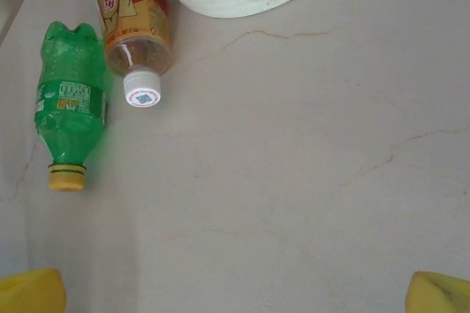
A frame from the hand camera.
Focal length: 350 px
- Right or left — which way should the gripper go to line up with the green bottle at 72,106?
(A) left
(B) right
- (A)
- Should the red-labelled bottle at 136,23 go left or right, in this view, to end up in line with the gripper?
(A) left
(B) right
- (B)
- The green bottle at 72,106 remains still. In the picture, must the red-labelled bottle at 136,23 travel down or up to get to it?
(A) down
(B) up
- (A)
